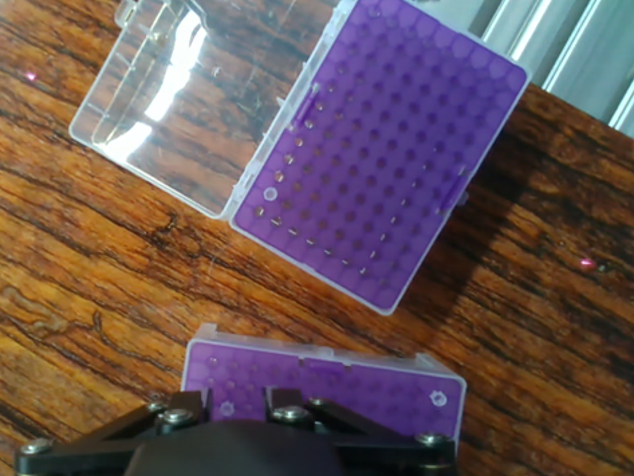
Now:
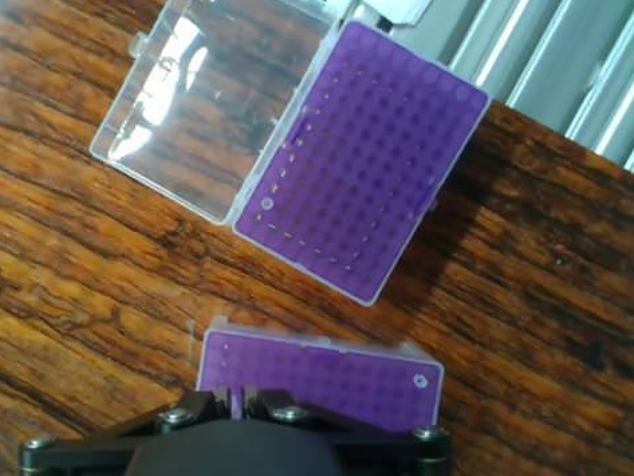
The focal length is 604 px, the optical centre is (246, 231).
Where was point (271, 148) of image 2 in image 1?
[276, 130]
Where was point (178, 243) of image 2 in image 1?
[170, 240]
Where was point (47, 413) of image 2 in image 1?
[18, 431]
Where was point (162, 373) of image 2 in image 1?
[149, 388]
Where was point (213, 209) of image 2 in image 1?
[209, 202]
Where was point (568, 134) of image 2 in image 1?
[613, 123]
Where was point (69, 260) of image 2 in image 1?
[45, 258]
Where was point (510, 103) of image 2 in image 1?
[546, 87]
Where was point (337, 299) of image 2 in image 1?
[348, 307]
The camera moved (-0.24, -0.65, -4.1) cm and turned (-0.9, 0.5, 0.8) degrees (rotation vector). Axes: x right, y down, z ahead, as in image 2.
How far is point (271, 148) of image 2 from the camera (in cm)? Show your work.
In image 1: (276, 130)
Lens distortion: small
With the camera's turn undone = (276, 130) rotated by (0.9, -0.5, -0.8) degrees = (269, 120)
Parallax in y = 120 - 148 = -28 px
Pixels from centre = 120 - 231 = -111 px
Depth = (focal length * move down - pixels from centre * move ahead) / parallax = (604 * (-0.65) - (-111) * (-4.1)) / (-28) = (-392.6 - 455.1) / (-28) = -847.7 / (-28) = 30.3 cm
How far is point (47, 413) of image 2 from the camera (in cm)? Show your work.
In image 1: (18, 431)
Lens distortion: small
With the camera's turn undone = (18, 431) rotated by (0.9, -0.5, -0.8) degrees = (16, 424)
Parallax in x = 16 - 47 = -31 px
Pixels from centre = 16 - 246 = -230 px
Depth = (focal length * move right - pixels from centre * move ahead) / parallax = (604 * (-0.24) - (-230) * (-4.1)) / (-31) = (-144.96 - 943) / (-31) = -1087.96 / (-31) = 35.1 cm
